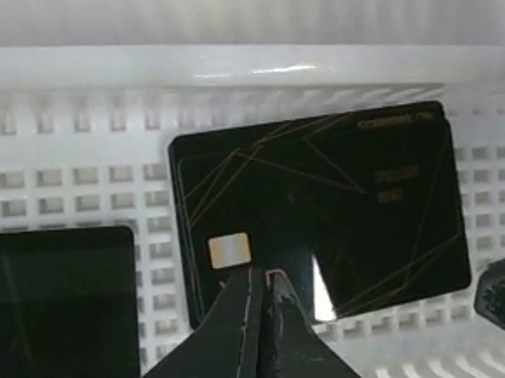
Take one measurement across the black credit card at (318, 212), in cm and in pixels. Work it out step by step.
Physical size ~ 5.4 cm
Edges: (306, 120), (331, 303)
Apparent size = sqrt((331 - 306)**2 + (303 - 120)**2) = 185 px
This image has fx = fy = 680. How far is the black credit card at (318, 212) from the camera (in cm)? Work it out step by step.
Depth = focal length * physical size / apparent size = 680 * 5.4 / 185 = 19.8 cm
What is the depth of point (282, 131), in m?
0.193
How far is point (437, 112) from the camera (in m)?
0.207
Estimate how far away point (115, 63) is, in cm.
14.9
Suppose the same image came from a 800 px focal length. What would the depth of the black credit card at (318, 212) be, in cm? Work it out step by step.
Depth = focal length * physical size / apparent size = 800 * 5.4 / 185 = 23.4 cm
